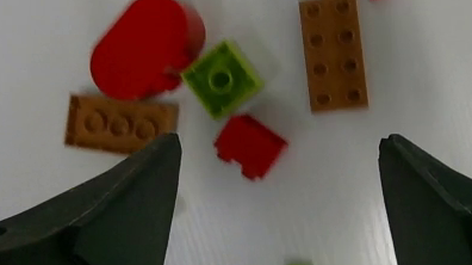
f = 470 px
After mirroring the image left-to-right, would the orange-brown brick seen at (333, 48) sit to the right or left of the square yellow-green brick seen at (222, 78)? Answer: Left.
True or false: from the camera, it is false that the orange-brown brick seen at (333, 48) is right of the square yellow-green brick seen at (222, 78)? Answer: False.
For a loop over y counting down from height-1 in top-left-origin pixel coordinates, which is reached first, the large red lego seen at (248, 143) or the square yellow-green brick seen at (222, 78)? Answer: The large red lego.
